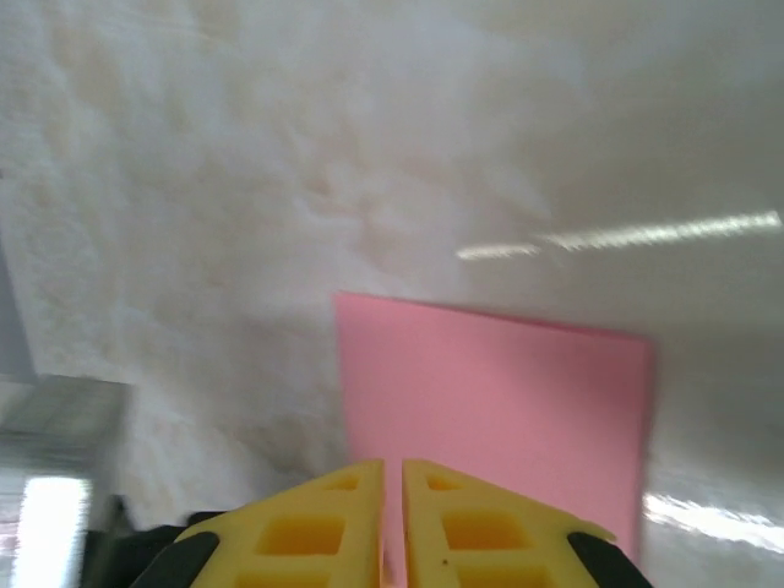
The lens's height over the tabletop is 10.0 centimetres.
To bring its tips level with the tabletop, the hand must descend 3.9 centimetres.
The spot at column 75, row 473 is 8.0 centimetres above the tabletop.
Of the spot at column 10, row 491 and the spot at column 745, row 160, the spot at column 745, row 160 is lower.
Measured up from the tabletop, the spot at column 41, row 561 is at 8.8 centimetres.
